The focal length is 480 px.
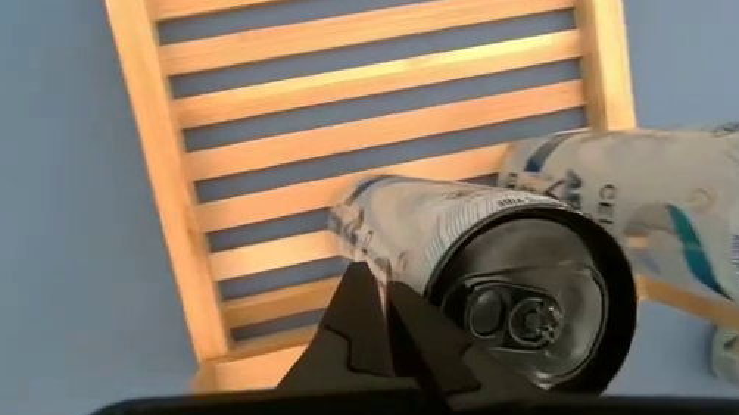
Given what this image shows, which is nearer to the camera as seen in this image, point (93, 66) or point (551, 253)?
point (551, 253)

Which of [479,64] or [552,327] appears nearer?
[552,327]

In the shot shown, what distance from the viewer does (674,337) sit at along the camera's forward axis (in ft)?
0.98

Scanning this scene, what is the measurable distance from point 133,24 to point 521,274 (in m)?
0.20

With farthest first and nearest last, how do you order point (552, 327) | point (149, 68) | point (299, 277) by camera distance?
point (299, 277) → point (149, 68) → point (552, 327)

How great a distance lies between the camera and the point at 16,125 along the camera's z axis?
0.722 feet

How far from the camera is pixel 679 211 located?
0.473ft

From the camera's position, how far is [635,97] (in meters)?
0.28

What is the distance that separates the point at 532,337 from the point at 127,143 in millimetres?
207

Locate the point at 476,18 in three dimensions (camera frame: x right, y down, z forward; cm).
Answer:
(5.7, -10.1, 25.6)

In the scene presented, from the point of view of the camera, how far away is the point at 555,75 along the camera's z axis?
10.53 inches

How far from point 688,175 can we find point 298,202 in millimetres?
168

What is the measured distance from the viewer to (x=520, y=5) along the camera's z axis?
25.9 centimetres

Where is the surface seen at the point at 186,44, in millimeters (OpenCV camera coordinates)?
(-91, -80, 230)

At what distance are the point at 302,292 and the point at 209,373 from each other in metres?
0.06

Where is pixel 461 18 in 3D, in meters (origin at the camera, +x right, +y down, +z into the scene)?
(0.049, -0.100, 0.255)

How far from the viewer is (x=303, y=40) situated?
24.0 cm

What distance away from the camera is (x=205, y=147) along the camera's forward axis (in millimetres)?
238

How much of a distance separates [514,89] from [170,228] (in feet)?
0.64

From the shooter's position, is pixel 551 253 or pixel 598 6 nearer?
pixel 551 253

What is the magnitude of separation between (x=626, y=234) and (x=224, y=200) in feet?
0.59

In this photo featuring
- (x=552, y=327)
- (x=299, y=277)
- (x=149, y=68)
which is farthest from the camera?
(x=299, y=277)

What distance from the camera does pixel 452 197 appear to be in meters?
0.14
